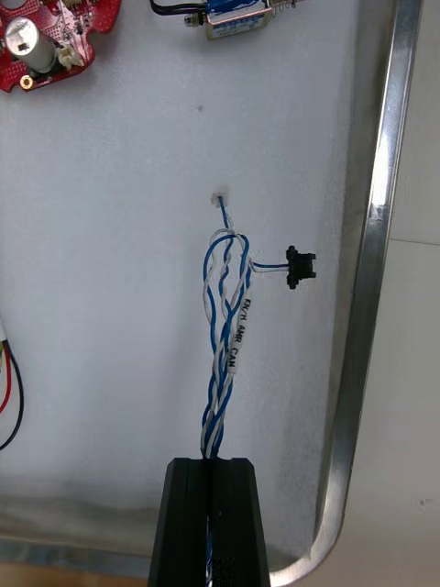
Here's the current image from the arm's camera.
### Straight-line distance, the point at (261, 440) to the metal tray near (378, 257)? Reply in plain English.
They're about 10.9 cm apart.

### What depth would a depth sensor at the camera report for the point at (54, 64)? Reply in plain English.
About 16.6 cm from the camera.

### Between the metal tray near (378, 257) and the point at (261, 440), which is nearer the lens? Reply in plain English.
The metal tray near (378, 257) is the nearer one.

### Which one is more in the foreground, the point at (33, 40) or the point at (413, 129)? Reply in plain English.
Pretty sure it's the point at (33, 40).

